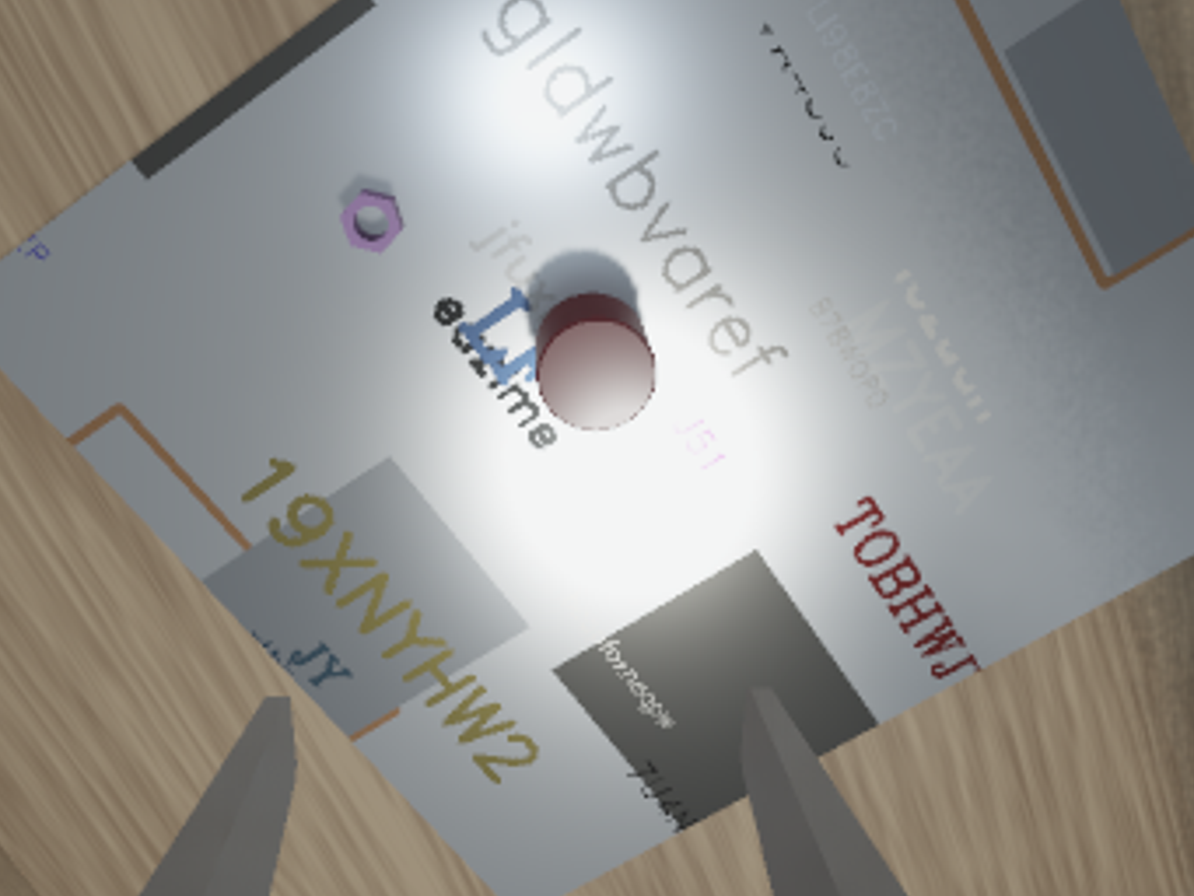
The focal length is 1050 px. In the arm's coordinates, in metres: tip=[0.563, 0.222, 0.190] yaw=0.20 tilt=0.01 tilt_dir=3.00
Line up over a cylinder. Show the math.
Cylinder: pixel (593, 362)
Where the gripper would land: (522, 311)
Error right in the image: about 0.020 m
Error up in the image: about -0.007 m
Image right, in the arm's axes = (cos(yaw), sin(yaw)) = (cos(0.20), sin(0.20)) = (0.980, 0.199)
Image up, in the arm's axes = (-sin(yaw), cos(yaw)) = (-0.199, 0.980)
Move = error right * image right + error up * image up = 0.020 * (0.980, 0.199) + (-0.007) * (-0.199, 0.980) = (0.021, -0.003) m
Goal = tip + move = (0.563, 0.222) + (0.021, -0.003) = (0.584, 0.219) m
Distance to move = sqrt(0.021^2 + (-0.003)^2) = 0.021 m
Lined up already (within 0.02 m)? 0.021 >= 0.02, so no
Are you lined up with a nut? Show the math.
Nut: pixel (362, 236)
Where the gripper would land: (522, 311)
Error right in the image: about -0.047 m
Error up in the image: about 0.025 m
Image right, in the arm's axes = (cos(yaw), sin(yaw)) = (cos(0.20), sin(0.20)) = (0.980, 0.199)
Image up, in the arm's axes = (-sin(yaw), cos(yaw)) = (-0.199, 0.980)
Move = error right * image right + error up * image up = -0.047 * (0.980, 0.199) + 0.025 * (-0.199, 0.980) = (-0.051, 0.015) m
Goal = tip + move = (0.563, 0.222) + (-0.051, 0.015) = (0.512, 0.237) m
Distance to move = sqrt((-0.051)^2 + 0.015^2) = 0.053 m
Lined up (within 0.02 m)? 0.053 >= 0.02, so no
